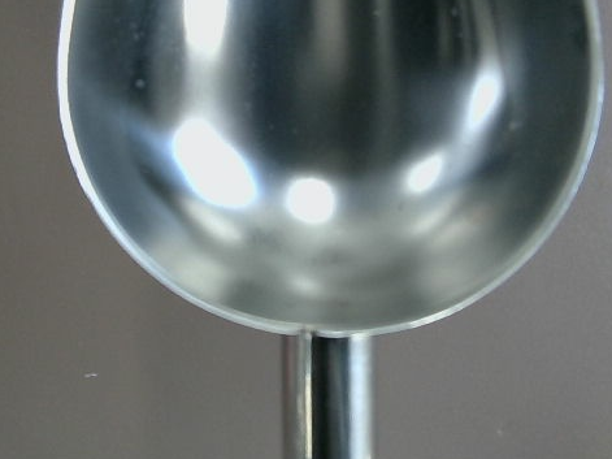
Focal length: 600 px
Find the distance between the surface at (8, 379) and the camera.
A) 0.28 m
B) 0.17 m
A) 0.28 m
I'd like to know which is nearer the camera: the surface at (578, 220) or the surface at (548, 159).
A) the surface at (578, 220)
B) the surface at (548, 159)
B) the surface at (548, 159)
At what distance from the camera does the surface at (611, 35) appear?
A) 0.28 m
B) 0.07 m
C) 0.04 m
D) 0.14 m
A) 0.28 m
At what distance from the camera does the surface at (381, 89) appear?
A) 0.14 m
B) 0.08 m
A) 0.14 m
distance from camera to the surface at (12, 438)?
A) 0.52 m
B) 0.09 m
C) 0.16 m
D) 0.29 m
D) 0.29 m
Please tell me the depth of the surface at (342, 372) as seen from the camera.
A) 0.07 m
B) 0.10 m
B) 0.10 m
